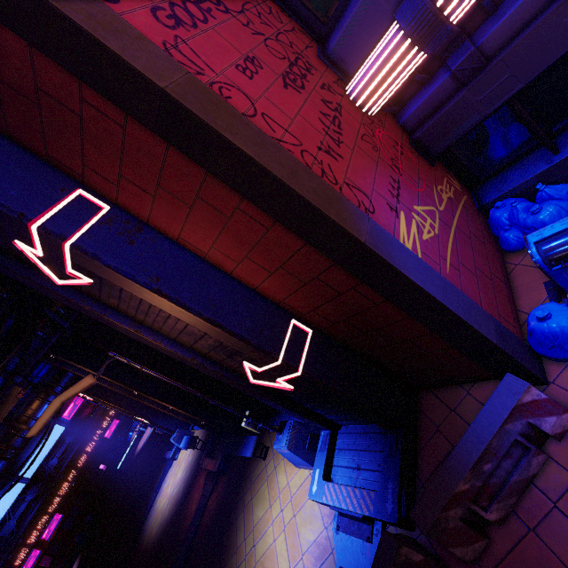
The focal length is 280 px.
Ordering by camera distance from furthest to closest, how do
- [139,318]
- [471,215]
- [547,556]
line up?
[471,215], [139,318], [547,556]

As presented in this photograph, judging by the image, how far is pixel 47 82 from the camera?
3082 millimetres

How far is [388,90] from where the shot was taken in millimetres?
5023

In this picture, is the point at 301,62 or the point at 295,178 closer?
the point at 295,178

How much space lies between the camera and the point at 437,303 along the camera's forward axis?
364cm

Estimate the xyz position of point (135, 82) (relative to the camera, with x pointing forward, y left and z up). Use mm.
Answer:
(2604, 1363, 1843)

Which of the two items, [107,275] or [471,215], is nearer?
[107,275]

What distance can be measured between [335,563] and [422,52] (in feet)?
30.5

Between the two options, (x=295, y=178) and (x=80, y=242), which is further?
(x=80, y=242)

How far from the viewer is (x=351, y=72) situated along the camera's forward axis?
5367 mm

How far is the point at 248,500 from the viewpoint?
9078mm

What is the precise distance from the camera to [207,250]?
178 inches

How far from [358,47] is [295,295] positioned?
15.0ft

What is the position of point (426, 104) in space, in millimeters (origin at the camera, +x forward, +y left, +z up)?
(5645, -2831, 3572)

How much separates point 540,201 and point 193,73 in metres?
6.41

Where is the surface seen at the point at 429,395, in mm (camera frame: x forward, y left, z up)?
(5836, -2982, -2289)

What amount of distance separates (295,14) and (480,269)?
5891 mm

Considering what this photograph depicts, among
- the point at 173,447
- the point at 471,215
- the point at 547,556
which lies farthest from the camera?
the point at 173,447

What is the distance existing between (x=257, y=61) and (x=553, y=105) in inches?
225

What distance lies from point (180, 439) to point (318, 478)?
13807mm

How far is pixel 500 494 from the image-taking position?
3807mm

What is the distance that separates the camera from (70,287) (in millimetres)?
5398

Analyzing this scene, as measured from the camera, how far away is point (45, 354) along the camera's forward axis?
456 inches
